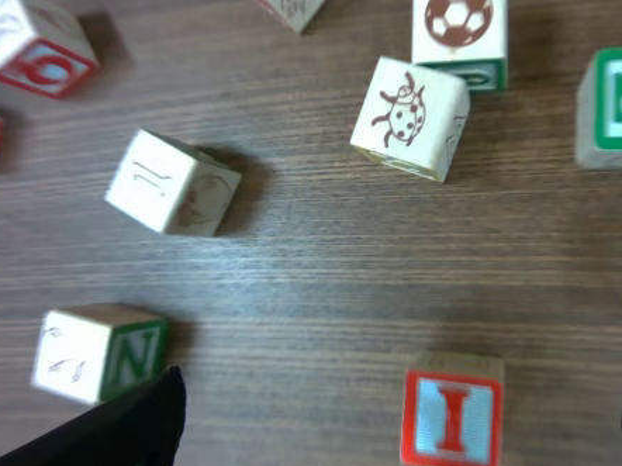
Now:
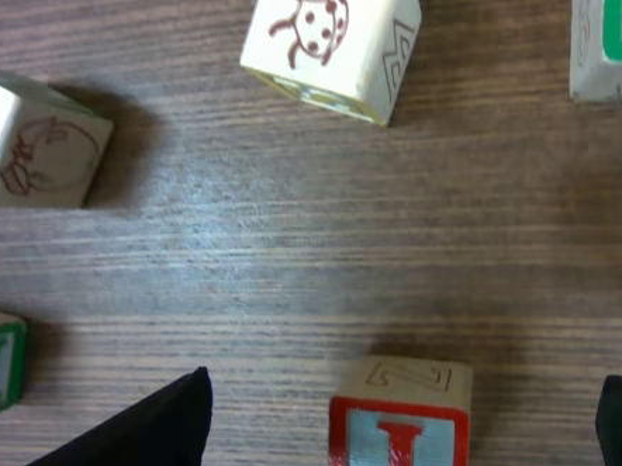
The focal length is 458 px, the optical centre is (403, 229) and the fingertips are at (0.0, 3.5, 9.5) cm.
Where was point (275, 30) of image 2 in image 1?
[375, 122]
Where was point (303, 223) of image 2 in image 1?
[379, 251]
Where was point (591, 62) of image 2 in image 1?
[587, 147]
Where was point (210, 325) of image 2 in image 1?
[306, 326]
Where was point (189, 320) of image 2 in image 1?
[290, 321]
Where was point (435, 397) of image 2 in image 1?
[478, 373]
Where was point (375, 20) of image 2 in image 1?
[442, 117]
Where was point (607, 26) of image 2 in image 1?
[596, 126]
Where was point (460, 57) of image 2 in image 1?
[497, 134]
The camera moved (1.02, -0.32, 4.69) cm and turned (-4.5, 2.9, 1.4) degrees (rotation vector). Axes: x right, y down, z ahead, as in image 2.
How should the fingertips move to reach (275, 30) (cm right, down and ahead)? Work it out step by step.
In image 1: (375, 122)
Lens distortion: small
Without the rotation = (375, 122) rotated by (4.5, -2.9, -1.4) degrees = (348, 84)
Shift in x = 348 − 275 = 73 px
Pixels from centre = 348 − 403 = -55 px
Depth = (focal length × move right − pixels from centre × move ahead) ÷ shift = (458 × 1.02 − (-55) × 4.69) ÷ 73 = (467.16 − (-257.95)) ÷ 73 = 725.11 ÷ 73 = 9.9 cm
Right of the camera = (x − centre x) × depth ÷ focal length = (275 − 403) × 9.9 ÷ 458 = -2.8 cm
Down from the camera = (y − centre y) × depth ÷ focal length = (30 − 229) × 9.9 ÷ 458 = -4.3 cm
Offset = (right, down, depth) − fingertips = (-2.8, -4.3, 9.9) − (0.0, 3.5, 9.5) = (-2.8, -7.8, 0.4) cm
Between the fingers? no
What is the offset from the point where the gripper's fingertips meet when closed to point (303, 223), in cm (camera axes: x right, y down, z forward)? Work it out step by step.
In image 1: (379, 251)
Lens distortion: small
Without the rotation = (379, 251) rotated by (4.5, -2.9, -1.4) degrees = (356, 216)
Shift in x = 356 − 303 = 53 px
Pixels from centre = 356 − 403 = -47 px
Depth = (focal length × move right − pixels from centre × move ahead) ÷ shift = (458 × 1.02 − (-47) × 4.69) ÷ 53 = (467.16 − (-220.43)) ÷ 53 = 687.59 ÷ 53 = 13.0 cm
Right of the camera = (x − centre x) × depth ÷ focal length = (303 − 403) × 13.0 ÷ 458 = -2.8 cm
Down from the camera = (y − centre y) × depth ÷ focal length = (223 − 229) × 13.0 ÷ 458 = -0.2 cm
Offset = (right, down, depth) − fingertips = (-2.8, -0.2, 13.0) − (0.0, 3.5, 9.5) = (-2.8, -3.7, 3.5) cm
Between the fingers? no
